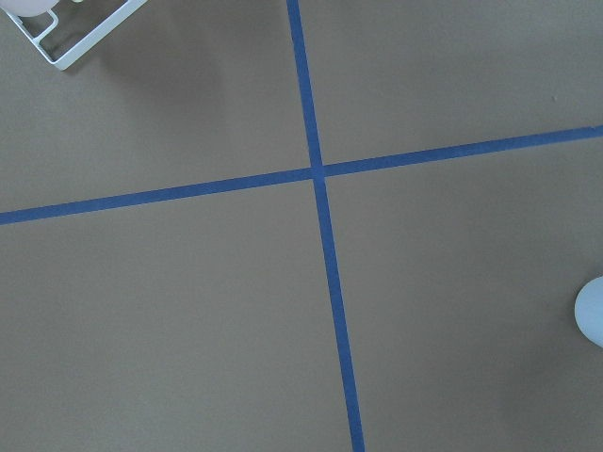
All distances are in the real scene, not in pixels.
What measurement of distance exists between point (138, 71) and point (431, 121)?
0.253 metres

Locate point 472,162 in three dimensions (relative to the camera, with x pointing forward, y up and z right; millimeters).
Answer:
(369, 56, 144)

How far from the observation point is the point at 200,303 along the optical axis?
0.370 metres

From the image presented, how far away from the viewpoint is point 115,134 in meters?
0.376

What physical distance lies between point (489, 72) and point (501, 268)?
0.167 m

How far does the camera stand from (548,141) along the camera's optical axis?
1.209 ft

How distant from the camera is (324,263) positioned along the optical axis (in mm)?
369

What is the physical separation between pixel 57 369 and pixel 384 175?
32.3 cm

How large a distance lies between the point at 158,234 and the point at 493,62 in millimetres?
319

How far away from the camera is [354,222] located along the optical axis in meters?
0.370

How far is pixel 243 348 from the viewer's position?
369 mm

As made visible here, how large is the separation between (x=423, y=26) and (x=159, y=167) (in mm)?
255

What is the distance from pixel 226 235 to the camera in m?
0.371

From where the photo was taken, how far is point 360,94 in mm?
373

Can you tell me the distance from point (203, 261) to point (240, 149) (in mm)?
101

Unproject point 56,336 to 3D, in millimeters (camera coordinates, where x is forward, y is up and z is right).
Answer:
(372, -92, -209)

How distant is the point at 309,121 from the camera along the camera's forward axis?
1.223 feet

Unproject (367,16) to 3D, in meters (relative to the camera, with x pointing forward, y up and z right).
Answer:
(0.375, 0.182, 0.056)
